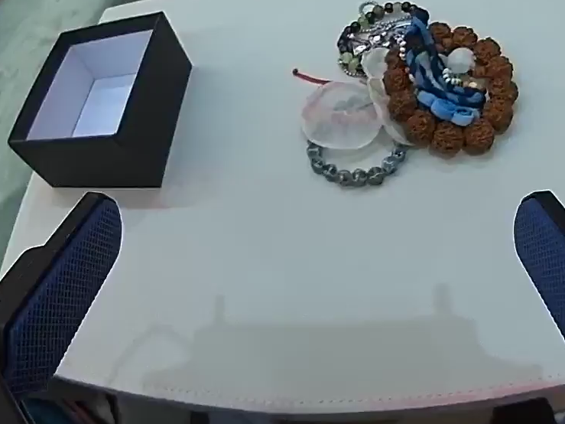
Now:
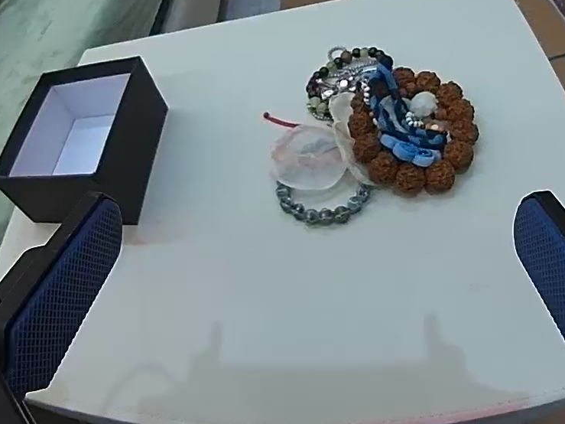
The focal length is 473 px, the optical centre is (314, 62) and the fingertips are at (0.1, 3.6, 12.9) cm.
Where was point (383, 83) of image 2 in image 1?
[419, 38]
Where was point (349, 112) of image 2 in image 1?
[384, 67]
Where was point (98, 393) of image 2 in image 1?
[105, 364]
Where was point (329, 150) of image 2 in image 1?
[363, 107]
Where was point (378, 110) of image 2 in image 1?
[415, 65]
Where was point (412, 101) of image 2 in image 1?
[449, 57]
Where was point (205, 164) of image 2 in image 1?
[231, 122]
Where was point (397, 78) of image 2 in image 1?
[433, 33]
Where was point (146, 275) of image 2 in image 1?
[167, 237]
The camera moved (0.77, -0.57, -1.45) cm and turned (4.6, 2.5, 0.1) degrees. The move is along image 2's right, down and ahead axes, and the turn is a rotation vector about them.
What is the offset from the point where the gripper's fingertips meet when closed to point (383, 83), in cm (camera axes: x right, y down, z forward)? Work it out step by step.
Same point in image 1: (419, 38)
Lens distortion: too large to triangulate
Estimated depth ≈ 30.9 cm
Right of the camera = (x − centre x) × depth ÷ focal length = (383 − 314) × 30.9 ÷ 473 = 4.5 cm
Down from the camera = (y − centre y) × depth ÷ focal length = (83 − 62) × 30.9 ÷ 473 = 1.4 cm
Offset = (right, down, depth) − fingertips = (4.5, 1.4, 30.9) − (0.1, 3.6, 12.9) = (4.4, -2.2, 18.0) cm
Would the fingertips close on that exact spot? no
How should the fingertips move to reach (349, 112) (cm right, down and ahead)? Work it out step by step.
Same point in image 1: (384, 67)
Lens distortion: small
With the camera's turn undone = (384, 67) rotated by (-4.6, -2.5, -0.1) degrees = (363, 105)
Disparity in x = 363 − 349 = 14 px
Pixels from centre = 363 − 314 = 49 px
Depth = (focal length × move right − pixels from centre × move ahead) ÷ disparity = (473 × 0.77 − 49 × (-1.45)) ÷ 14 = (364.21 − (-71.05)) ÷ 14 = 435.26 ÷ 14 = 31.1 cm
Right of the camera = (x − centre x) × depth ÷ focal length = (349 − 314) × 31.1 ÷ 473 = 2.3 cm
Down from the camera = (y − centre y) × depth ÷ focal length = (112 − 62) × 31.1 ÷ 473 = 3.3 cm
Offset = (right, down, depth) − fingertips = (2.3, 3.3, 31.1) − (0.1, 3.6, 12.9) = (2.2, -0.3, 18.2) cm
Would the fingertips close on that exact spot? no
